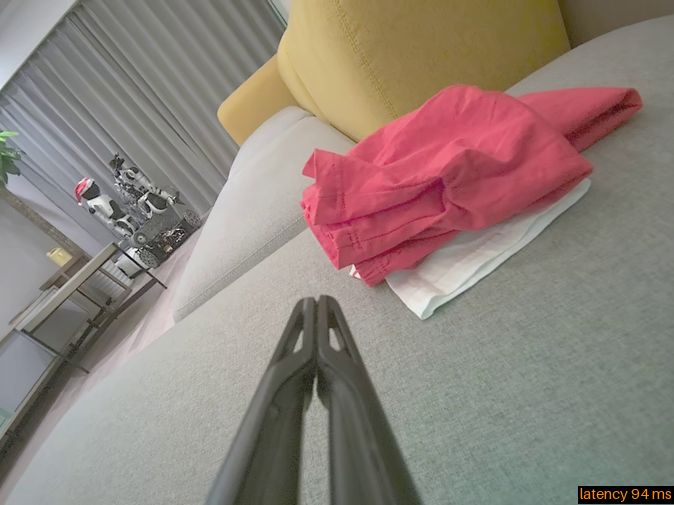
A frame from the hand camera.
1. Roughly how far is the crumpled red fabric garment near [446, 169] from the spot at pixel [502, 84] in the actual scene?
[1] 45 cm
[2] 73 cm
1
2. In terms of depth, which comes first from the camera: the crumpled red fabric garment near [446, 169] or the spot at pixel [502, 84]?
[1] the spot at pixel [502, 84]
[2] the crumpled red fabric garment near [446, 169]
2
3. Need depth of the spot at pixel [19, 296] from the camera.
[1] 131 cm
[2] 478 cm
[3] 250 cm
3
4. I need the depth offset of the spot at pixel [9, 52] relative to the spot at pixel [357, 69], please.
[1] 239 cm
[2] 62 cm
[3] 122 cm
1
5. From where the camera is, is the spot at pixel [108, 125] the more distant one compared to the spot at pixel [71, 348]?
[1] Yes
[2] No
1
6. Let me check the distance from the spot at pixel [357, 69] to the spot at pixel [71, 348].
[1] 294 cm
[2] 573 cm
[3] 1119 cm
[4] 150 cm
1
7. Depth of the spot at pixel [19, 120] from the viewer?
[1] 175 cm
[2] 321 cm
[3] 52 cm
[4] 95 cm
2
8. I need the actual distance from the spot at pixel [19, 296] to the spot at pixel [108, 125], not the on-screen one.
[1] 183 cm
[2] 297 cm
1
